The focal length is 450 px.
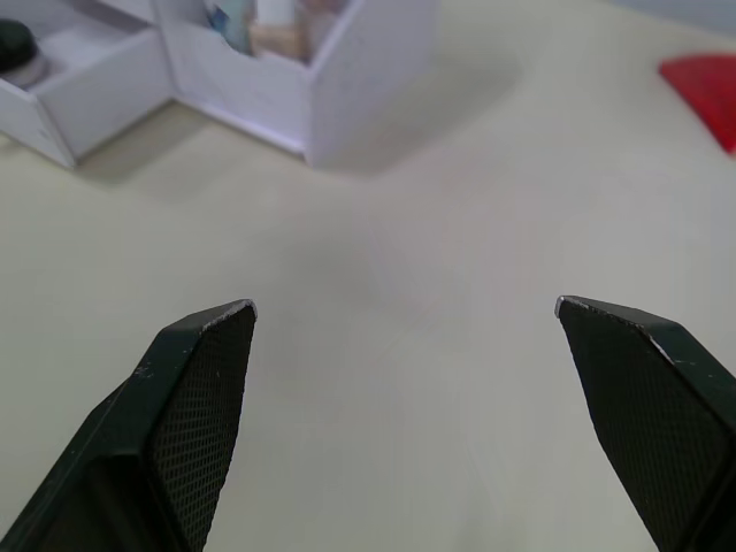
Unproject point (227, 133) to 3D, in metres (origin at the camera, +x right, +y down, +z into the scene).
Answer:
(-0.102, -0.106, 0.334)

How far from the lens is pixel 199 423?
0.069m

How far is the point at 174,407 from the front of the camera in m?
0.062

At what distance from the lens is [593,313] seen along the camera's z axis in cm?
8.8

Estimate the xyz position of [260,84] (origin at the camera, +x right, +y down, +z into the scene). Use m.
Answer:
(-0.068, -0.125, 0.294)

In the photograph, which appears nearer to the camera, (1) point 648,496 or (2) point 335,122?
(1) point 648,496

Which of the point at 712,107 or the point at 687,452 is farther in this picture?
the point at 712,107

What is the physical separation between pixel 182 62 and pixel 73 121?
0.273ft

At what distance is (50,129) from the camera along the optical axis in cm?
27.0

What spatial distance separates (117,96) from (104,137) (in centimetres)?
2.9

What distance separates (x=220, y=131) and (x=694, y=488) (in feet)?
1.124

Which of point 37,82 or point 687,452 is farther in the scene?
point 37,82

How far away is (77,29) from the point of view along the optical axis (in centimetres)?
36.7

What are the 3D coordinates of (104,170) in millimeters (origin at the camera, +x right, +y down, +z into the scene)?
(-175, -71, 303)

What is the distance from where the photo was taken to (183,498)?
0.064 meters

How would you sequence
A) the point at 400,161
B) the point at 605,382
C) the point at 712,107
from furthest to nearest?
1. the point at 712,107
2. the point at 400,161
3. the point at 605,382

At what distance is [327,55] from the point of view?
0.255 metres

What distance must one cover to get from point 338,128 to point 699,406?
29.0cm

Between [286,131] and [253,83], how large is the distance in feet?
0.121

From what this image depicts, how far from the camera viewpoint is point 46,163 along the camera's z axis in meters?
0.303

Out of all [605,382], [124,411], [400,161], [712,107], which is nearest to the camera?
[124,411]

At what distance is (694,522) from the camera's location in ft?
0.202

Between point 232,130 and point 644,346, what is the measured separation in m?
0.325
